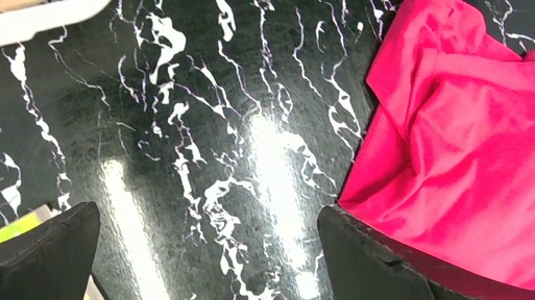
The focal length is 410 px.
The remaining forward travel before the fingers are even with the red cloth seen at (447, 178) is 14.2 cm.
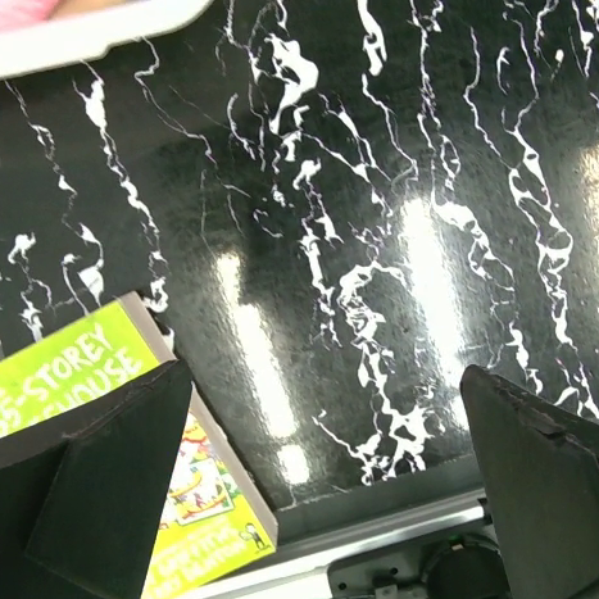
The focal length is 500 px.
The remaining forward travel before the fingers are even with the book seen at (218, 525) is 2.5 cm.
